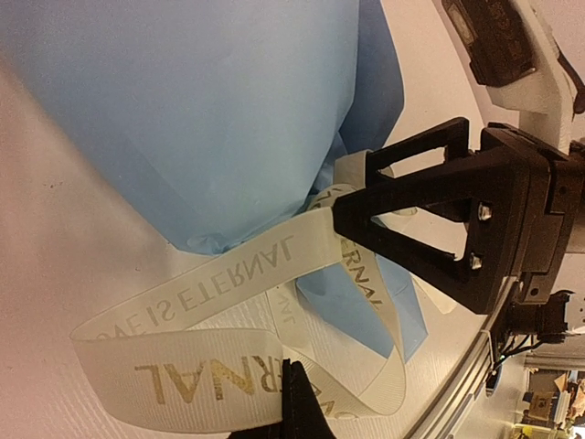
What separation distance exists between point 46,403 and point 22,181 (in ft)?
0.410

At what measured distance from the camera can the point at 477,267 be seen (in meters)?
0.103

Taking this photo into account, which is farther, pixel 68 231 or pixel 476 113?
pixel 476 113

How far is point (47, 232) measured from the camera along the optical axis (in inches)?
5.30

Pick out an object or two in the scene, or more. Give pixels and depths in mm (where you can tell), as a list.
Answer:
- ribbon [228, 274]: 144 mm
- blue paper [200, 109]

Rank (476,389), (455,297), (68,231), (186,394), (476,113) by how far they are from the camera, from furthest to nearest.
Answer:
(476,113) > (476,389) > (68,231) > (455,297) > (186,394)

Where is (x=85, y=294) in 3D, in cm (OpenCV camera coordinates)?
(-10.9, 4.4, 14.2)

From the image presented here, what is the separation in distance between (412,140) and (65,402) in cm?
25.2

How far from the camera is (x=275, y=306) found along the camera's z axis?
20.0 cm

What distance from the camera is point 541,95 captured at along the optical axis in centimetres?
9.1

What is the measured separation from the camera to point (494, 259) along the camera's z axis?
0.095 metres

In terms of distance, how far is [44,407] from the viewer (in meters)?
0.114

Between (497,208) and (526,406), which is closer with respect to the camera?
(497,208)

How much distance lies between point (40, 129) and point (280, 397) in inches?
7.08

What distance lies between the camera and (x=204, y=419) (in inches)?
2.49

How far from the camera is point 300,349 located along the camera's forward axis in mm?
207

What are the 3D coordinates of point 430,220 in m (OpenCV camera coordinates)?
(0.176, 0.009, 0.346)

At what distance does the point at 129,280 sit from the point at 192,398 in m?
0.114
